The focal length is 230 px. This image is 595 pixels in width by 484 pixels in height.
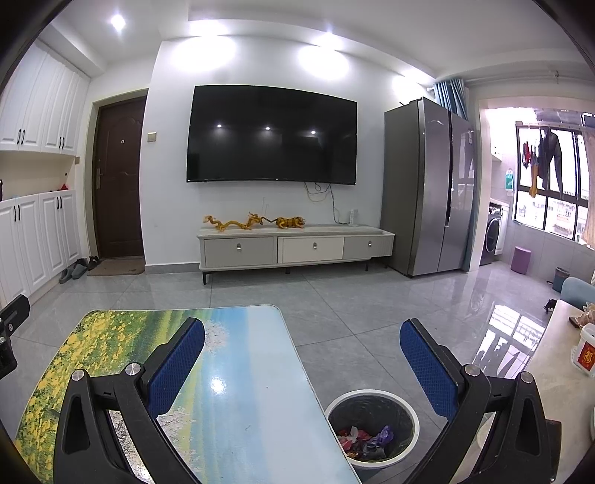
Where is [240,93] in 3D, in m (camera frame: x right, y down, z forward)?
(-0.533, -1.384, 1.582)

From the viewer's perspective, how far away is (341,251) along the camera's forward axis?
2062mm

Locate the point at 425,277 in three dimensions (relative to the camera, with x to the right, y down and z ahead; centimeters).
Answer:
(125.2, 24.0, 208.3)

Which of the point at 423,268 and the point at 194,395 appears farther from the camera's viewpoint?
the point at 423,268

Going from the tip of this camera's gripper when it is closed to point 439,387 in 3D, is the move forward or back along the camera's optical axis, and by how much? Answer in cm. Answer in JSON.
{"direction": "back", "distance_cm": 6.7}

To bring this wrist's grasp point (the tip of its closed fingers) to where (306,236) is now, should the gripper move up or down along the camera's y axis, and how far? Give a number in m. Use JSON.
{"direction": "up", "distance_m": 0.177}

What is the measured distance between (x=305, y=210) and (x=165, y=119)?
1.599 metres

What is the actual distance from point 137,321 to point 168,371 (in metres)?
0.546

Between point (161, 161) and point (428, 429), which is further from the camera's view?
point (161, 161)

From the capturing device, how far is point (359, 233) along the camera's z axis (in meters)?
2.072

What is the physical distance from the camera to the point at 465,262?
2256 millimetres

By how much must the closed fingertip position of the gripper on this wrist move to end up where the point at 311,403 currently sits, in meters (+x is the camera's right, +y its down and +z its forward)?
(0.012, 0.196, 0.174)

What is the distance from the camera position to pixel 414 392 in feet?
2.537

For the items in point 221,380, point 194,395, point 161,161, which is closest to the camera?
point 194,395

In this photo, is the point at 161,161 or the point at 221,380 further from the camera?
the point at 161,161

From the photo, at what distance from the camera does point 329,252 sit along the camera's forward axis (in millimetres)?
2028

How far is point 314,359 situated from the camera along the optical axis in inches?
40.17

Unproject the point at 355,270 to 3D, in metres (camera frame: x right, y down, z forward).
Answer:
(0.527, 0.164, 2.229)

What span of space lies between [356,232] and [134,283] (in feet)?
6.784

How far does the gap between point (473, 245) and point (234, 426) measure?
2.846m

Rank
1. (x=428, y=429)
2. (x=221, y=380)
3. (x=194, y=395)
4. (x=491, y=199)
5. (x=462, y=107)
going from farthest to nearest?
(x=491, y=199), (x=462, y=107), (x=428, y=429), (x=221, y=380), (x=194, y=395)

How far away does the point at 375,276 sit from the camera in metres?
2.112

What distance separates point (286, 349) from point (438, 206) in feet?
6.785

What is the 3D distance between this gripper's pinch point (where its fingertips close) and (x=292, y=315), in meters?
1.329

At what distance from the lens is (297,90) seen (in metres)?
1.717

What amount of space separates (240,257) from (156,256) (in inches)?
34.39

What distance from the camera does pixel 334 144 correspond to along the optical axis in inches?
77.72
